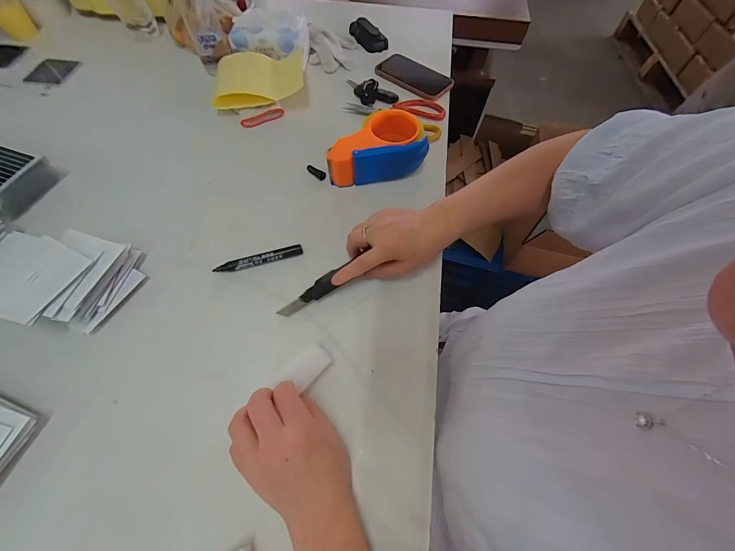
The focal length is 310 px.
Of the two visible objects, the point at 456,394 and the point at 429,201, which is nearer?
the point at 456,394

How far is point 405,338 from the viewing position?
0.380m

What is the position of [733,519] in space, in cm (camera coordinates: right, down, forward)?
(15.7, 10.5, 13.3)

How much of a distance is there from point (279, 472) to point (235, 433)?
49mm

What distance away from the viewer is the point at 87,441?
31.7 cm

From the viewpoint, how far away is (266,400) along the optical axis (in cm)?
27.8

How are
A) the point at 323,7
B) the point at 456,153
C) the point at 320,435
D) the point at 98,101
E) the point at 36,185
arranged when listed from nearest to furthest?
1. the point at 320,435
2. the point at 36,185
3. the point at 98,101
4. the point at 323,7
5. the point at 456,153

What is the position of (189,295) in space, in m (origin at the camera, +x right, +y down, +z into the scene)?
(-0.233, 0.027, 0.406)

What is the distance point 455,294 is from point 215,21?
89.1cm

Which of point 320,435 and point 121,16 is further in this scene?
point 121,16

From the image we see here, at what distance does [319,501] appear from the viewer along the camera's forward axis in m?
0.254

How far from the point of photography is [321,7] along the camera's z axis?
0.770m

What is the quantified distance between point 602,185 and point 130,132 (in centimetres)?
72.9

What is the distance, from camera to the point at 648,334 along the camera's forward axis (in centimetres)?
19.6

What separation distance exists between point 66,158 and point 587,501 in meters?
0.818

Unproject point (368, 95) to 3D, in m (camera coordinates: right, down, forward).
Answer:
(0.002, -0.342, 0.589)

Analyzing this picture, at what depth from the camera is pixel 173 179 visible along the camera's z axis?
0.595 metres

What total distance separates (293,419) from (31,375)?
1.054 ft

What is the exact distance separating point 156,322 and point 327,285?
22.1 cm

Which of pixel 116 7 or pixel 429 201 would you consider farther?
pixel 116 7

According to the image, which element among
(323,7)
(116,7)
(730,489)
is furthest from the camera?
(323,7)

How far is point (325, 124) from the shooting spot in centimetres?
56.5

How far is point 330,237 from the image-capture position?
0.448 meters
